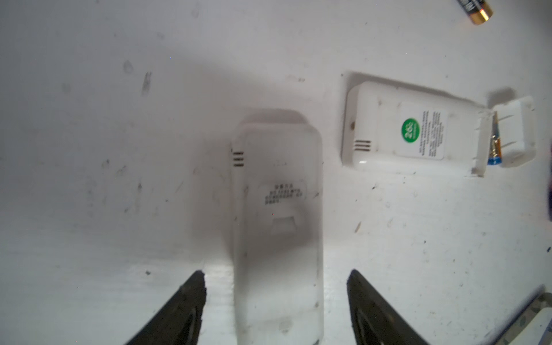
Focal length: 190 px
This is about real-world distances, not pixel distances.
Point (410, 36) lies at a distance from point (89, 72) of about 20.2 centimetres.
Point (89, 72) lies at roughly 9.7 centimetres from the camera.
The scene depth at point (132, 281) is 10.9 centimetres.
